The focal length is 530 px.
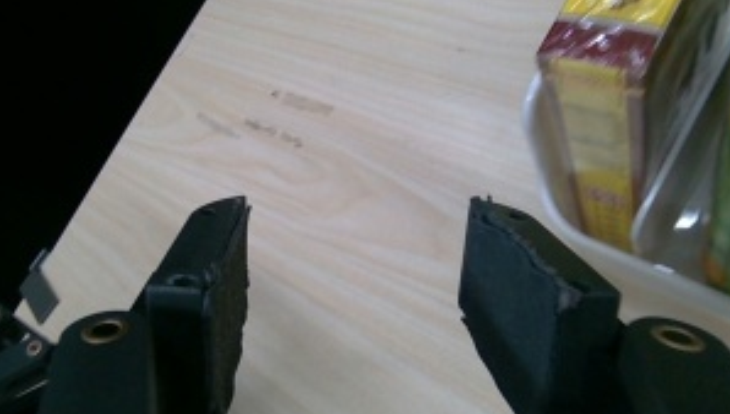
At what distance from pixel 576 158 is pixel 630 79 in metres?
0.045

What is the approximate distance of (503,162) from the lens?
25.9 centimetres

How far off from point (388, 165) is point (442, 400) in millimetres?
118

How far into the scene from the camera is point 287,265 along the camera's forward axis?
0.941ft

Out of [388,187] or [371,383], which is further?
[388,187]

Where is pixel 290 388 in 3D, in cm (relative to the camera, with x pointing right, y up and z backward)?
(-3.8, -9.0, -26.2)

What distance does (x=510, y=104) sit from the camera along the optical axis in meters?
0.268

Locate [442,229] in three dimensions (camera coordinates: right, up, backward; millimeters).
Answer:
(36, -10, -259)

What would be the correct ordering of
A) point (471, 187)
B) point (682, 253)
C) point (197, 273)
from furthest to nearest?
point (471, 187) → point (682, 253) → point (197, 273)

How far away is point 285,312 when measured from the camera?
0.910 feet

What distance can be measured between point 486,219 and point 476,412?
0.157 meters

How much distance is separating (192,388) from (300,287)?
0.209 metres

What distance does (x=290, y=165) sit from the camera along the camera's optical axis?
31.1cm

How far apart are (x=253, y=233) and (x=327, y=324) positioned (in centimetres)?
7.3

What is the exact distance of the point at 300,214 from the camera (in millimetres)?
295

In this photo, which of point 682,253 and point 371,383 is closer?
point 682,253

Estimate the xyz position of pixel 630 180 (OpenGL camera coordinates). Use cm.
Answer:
(7.5, 0.8, -16.2)

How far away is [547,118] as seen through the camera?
160 millimetres

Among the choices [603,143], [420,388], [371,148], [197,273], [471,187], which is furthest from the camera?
[371,148]

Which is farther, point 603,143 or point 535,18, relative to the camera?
point 535,18

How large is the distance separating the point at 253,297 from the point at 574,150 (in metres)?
0.186

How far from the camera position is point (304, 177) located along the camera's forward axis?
303 mm

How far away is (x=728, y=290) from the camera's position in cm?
16.2
